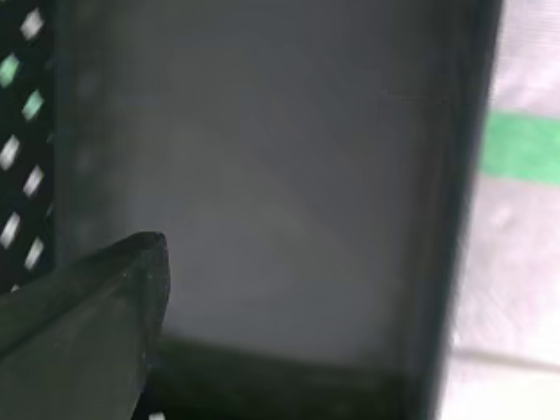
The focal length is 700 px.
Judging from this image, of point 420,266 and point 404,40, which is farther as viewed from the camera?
point 420,266

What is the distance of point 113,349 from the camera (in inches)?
3.64

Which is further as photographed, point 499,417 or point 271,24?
point 499,417

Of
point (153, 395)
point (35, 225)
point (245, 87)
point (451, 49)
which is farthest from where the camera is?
point (153, 395)

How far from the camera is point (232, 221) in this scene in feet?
0.742

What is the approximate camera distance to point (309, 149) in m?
0.212

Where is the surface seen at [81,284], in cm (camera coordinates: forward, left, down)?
(8.9, 2.4, 0.9)

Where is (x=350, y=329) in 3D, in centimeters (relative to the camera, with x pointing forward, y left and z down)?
(22.7, -2.3, 3.8)

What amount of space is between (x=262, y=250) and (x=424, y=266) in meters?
0.052

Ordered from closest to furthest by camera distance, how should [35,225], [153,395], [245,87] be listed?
[245,87] → [35,225] → [153,395]

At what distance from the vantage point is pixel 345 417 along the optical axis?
9.31 inches

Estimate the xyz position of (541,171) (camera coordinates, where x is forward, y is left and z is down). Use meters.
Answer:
(0.196, -0.077, -0.011)

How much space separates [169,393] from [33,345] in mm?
183

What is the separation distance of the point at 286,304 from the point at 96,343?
145 millimetres

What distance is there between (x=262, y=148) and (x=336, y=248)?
3.9cm

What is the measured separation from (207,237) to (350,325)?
0.177 feet

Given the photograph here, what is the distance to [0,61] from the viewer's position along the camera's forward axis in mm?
200

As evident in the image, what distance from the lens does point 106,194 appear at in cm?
23.4

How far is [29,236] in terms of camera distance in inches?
9.03

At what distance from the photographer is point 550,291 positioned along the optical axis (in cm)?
20.8

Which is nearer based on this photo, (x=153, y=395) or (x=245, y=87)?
(x=245, y=87)

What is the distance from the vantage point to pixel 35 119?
22.0 centimetres

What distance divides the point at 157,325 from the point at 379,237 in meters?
0.118
